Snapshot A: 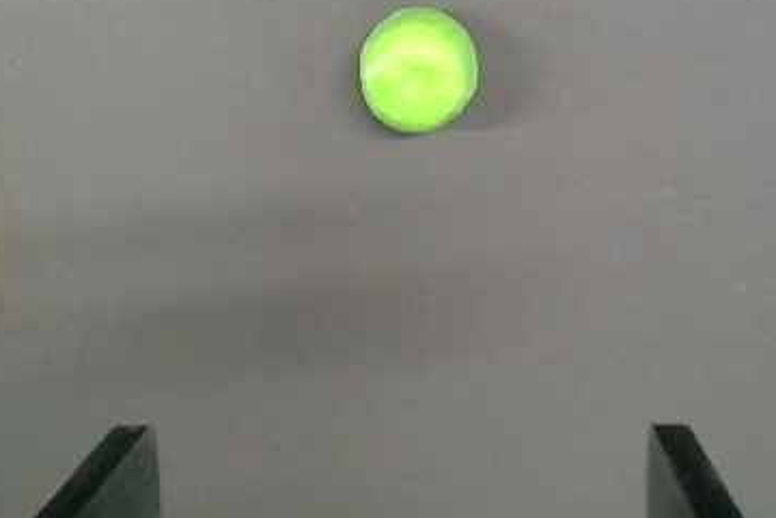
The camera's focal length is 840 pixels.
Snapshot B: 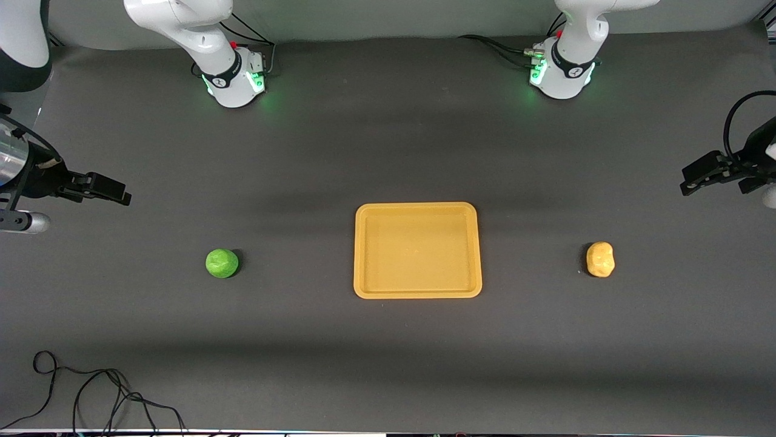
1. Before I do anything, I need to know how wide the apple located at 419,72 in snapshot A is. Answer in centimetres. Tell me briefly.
It's about 7.0 centimetres across.
